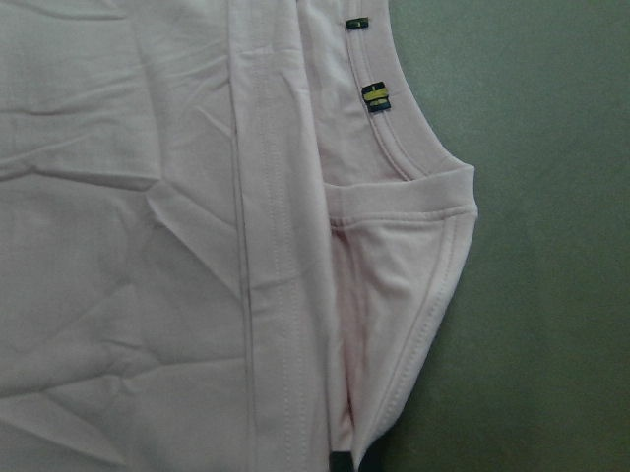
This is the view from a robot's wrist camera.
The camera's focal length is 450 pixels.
Query: How far back from the lens is point (x=406, y=255) (mm)?
Result: 207 mm.
Query: What's the depth of point (x=473, y=297) in this frame (mm)?
Result: About 198 mm from the camera.
Query: What's the distance to point (x=355, y=91) from the camera position (mm)?
Result: Around 236 mm.
Query: Where along the depth axis is point (x=8, y=234), counting from the camera (mm)?
Result: Its depth is about 229 mm.
Query: Give me the direct distance from point (x=473, y=297) to point (x=406, y=255). Answer in mm.
Result: Best guess: 34 mm.
Query: Quick check: how far is point (x=8, y=234) from point (x=9, y=379) (mm)?
Result: About 72 mm.
